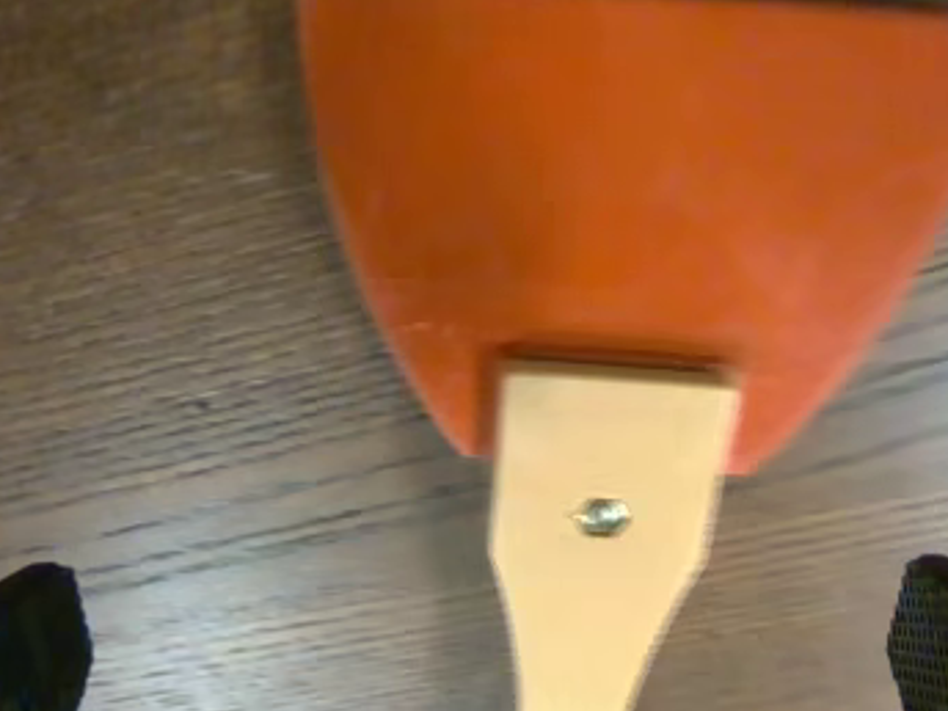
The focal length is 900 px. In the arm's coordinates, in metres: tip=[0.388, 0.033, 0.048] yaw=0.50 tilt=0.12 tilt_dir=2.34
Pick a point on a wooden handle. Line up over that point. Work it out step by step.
Wooden handle: pixel (613, 428)
Spot straight below the gripper: (502, 421)
Offset right in the image: about 0.018 m
Offset up in the image: about -0.001 m
Image right, in the arm's axes = (cos(yaw), sin(yaw)) = (cos(0.50), sin(0.50)) = (0.878, 0.479)
Image up, in the arm's axes = (-sin(yaw), cos(yaw)) = (-0.479, 0.878)
Move = offset right * image right + offset up * image up = 0.018 * (0.878, 0.479) + (-0.001) * (-0.479, 0.878) = (0.016, 0.008) m
New position = tip + move = (0.388, 0.033) + (0.016, 0.008) = (0.404, 0.041) m
Distance to move = sqrt(0.016^2 + 0.008^2) = 0.018 m
Lined up before the move (within 0.02 m)? 0.018 < 0.02, so yes
